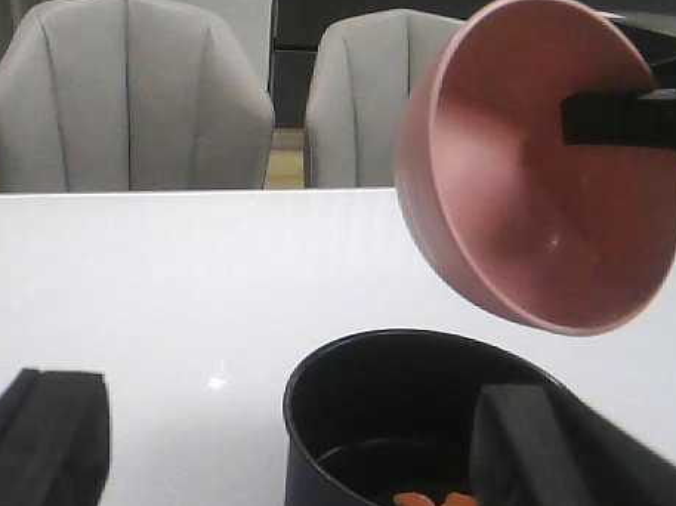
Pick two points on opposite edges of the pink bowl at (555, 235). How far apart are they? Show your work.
True span ~ 12.3 cm
Edges: (426, 71), (669, 265)
Apparent span = sqrt((669 - 426)**2 + (265 - 71)**2) = 311 px
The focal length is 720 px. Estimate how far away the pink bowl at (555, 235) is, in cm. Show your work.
Depth = focal length * true span / apparent span = 720 * 12.3 / 311 = 28.5 cm
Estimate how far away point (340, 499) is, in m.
0.34
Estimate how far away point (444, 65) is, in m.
0.25
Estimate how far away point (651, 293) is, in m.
0.28
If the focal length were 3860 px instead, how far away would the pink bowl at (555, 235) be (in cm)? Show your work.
Depth = focal length * true span / apparent span = 3860 * 12.3 / 311 = 152.7 cm
